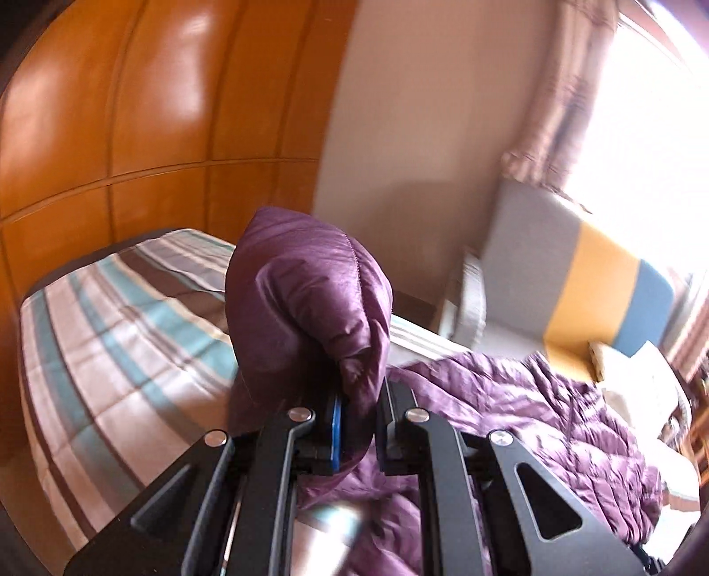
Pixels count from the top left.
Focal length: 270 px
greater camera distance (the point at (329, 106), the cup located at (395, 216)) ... not in the image
purple jacket (x, y) ... (306, 306)
